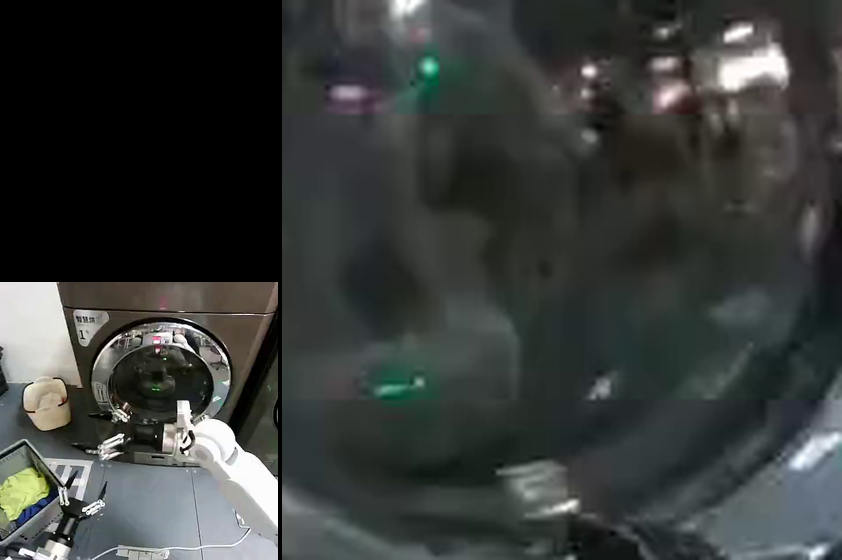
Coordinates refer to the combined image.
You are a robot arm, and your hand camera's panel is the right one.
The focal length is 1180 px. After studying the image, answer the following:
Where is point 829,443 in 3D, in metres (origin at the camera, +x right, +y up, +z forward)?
(0.148, -0.095, 0.744)

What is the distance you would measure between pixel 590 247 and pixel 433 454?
15.9 cm

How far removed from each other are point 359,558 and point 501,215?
0.219 metres

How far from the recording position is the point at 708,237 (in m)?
0.768

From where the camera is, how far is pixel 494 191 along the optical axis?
2.352ft

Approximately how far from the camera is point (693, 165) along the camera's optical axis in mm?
764

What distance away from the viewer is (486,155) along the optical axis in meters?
0.713

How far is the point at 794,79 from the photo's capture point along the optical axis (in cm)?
76.6

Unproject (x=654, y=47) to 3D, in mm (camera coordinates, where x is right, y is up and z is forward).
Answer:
(53, 143, 760)

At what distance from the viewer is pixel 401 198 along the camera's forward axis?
2.273 ft

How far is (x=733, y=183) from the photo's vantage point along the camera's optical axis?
2.524 ft

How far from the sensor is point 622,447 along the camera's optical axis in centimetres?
74.8

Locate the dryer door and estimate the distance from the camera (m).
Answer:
(483, 140), 0.711 m
